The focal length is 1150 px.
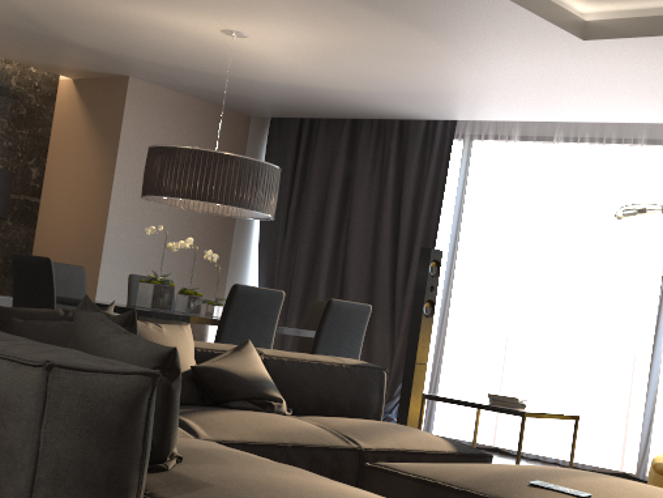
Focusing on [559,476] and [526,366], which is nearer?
[559,476]

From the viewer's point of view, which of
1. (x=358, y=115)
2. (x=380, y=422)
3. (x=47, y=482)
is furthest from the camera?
(x=358, y=115)

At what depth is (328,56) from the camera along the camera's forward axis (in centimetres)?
746

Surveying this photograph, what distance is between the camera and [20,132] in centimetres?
975

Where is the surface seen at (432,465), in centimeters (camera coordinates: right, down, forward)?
(34, 73, 383)

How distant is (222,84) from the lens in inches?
354

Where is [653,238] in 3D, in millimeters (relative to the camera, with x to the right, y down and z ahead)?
(2340, -81, 8163)

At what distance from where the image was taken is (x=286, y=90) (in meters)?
8.82

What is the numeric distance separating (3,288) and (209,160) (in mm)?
3585

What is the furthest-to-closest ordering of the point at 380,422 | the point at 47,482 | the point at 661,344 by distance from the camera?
the point at 661,344 → the point at 380,422 → the point at 47,482

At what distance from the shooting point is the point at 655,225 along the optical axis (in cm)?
816

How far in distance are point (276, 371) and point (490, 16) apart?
221 cm

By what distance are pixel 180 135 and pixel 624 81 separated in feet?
13.7

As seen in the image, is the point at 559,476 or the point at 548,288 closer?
the point at 559,476

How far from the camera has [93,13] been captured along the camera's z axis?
7.38 metres

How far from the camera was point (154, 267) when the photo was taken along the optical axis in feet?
31.5

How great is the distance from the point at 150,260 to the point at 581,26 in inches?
184

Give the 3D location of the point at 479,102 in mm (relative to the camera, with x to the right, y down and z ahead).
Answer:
(1046, -1031, 8070)

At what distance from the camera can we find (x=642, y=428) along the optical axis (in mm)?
7982

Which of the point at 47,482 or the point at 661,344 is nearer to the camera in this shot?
the point at 47,482

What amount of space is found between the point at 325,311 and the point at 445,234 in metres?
2.87

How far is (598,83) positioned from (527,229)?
2.11 meters

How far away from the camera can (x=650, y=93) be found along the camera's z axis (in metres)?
6.94
